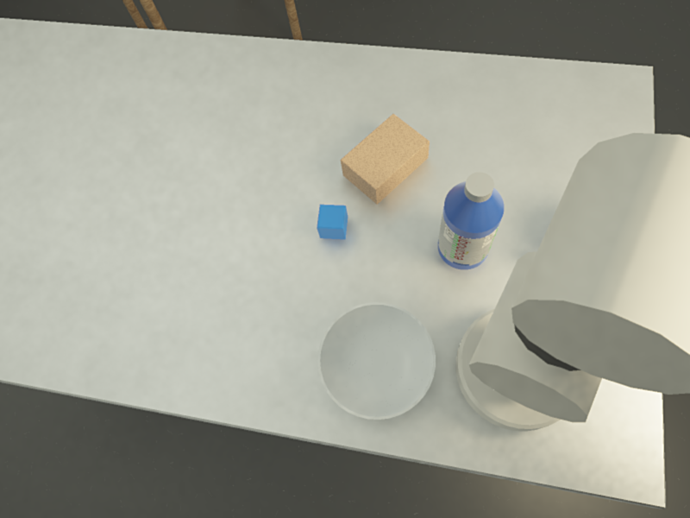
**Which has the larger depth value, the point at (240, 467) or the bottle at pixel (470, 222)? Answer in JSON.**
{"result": "point at (240, 467)"}

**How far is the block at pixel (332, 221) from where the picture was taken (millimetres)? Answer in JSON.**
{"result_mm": 722}

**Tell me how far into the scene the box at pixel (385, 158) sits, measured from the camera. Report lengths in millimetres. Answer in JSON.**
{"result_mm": 743}

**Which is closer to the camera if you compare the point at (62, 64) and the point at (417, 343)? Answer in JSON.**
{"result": "point at (417, 343)"}

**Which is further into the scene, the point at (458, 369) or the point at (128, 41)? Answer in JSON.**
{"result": "point at (128, 41)"}

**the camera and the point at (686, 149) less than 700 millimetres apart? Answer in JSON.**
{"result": true}

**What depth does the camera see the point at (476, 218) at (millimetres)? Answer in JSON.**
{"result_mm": 601}

